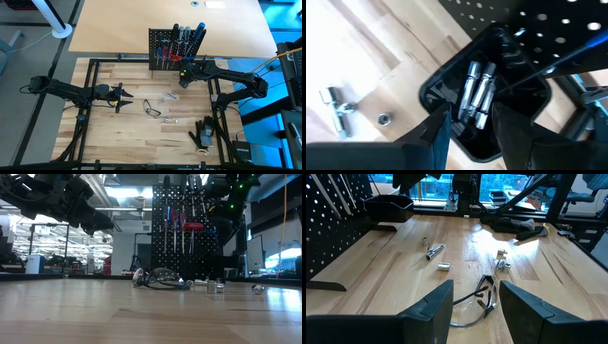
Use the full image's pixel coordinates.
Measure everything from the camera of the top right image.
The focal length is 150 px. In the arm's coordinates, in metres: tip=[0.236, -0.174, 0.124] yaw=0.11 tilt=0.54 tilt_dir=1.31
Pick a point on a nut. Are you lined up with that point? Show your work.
Nut: pixel (384, 118)
Where the gripper would land: (445, 107)
Error right in the image ≈ -0.084 m
Error up in the image ≈ -0.015 m
Image right, in the arm's axes = (cos(yaw), sin(yaw)) = (cos(0.11), sin(0.11)) = (0.994, 0.110)
Image up, in the arm's axes = (-sin(yaw), cos(yaw)) = (-0.110, 0.994)
Move = error right * image right + error up * image up = -0.084 * (0.994, 0.110) + (-0.015) * (-0.110, 0.994) = (-0.082, -0.024) m
New position = tip + move = (0.236, -0.174) + (-0.082, -0.024) = (0.154, -0.198) m
Distance to move = sqrt((-0.082)^2 + (-0.024)^2) = 0.085 m
Lined up (within 0.02 m)? 0.085 >= 0.02, so no
